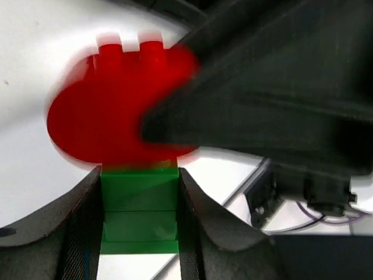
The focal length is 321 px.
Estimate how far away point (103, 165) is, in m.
0.121
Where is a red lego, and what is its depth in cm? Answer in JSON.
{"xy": [106, 117], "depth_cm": 11.1}
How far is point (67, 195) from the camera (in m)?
0.106
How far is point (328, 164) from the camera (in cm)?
10.3
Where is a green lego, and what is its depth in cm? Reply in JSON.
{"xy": [140, 210], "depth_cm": 13.6}
